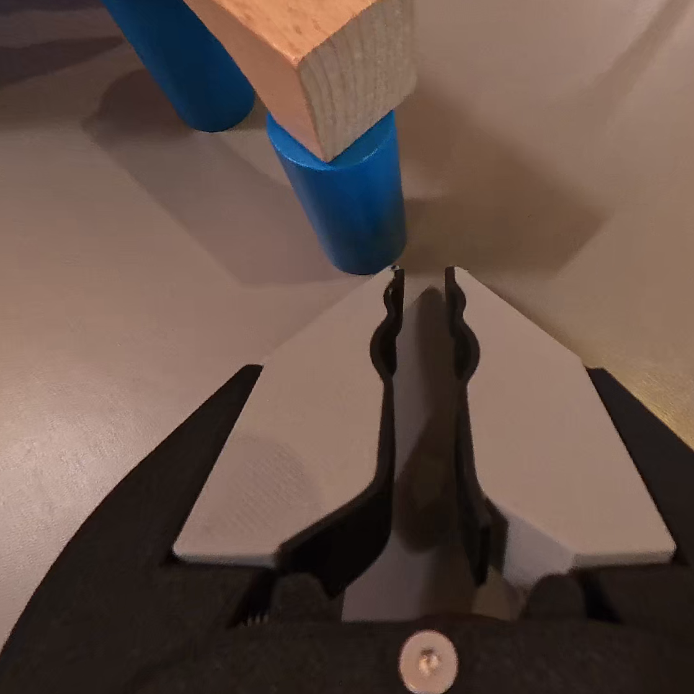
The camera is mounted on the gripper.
Q: what depth is the spot at (369,3) at
Report lengths in centimetres. Roughly is fine.
A: Approx. 8 cm.
Q: I want to know how far the spot at (111,364) is from the camera. Report lengths in centimetres. Roughly is fine.
A: Approx. 17 cm.
Q: Judging from the image, how far is the spot at (541,203) from the spot at (111,364) in centimetres? Roughly is fine.
A: Approx. 15 cm.
Q: Distance of the spot at (541,203) from the lens in centimetres? Roughly is fine.
A: Approx. 17 cm.
Q: From the camera, how far is the spot at (423,327) in centimetres? Roughly is fine.
A: Approx. 16 cm.
Q: Check whether the distance from the camera to the spot at (53,655) exceeds 4.4 cm.
A: Yes.
Q: What distance separates the spot at (612,529) from the camera in centimetres? Roughly is fine.
A: Approx. 6 cm.
Q: So how far is the spot at (157,278) from the spot at (369,3) in centimetres? Roughly is fine.
A: Approx. 12 cm.
